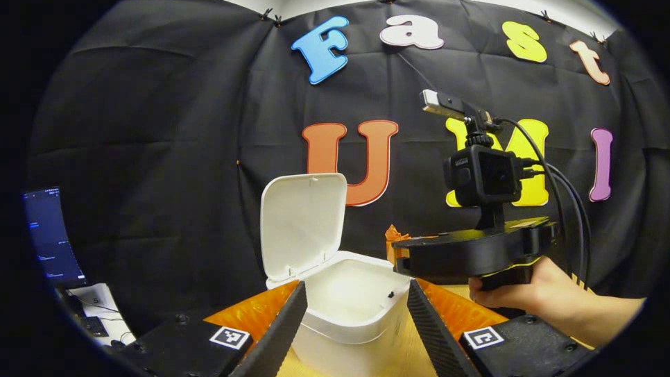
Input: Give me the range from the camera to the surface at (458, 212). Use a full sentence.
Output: The estimated depth of the surface at (458, 212) from the camera is 0.540m.
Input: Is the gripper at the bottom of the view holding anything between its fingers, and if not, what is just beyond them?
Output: Nothing clearly held; a white container is there
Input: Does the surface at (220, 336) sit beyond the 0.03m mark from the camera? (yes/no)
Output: Yes.
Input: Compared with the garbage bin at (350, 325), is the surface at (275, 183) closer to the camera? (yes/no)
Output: No.
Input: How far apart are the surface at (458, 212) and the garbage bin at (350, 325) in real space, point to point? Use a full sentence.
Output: The actual distance between the surface at (458, 212) and the garbage bin at (350, 325) is close to 0.480m.
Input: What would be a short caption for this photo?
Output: Grippers around an open white bin
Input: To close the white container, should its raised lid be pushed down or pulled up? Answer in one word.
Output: Down
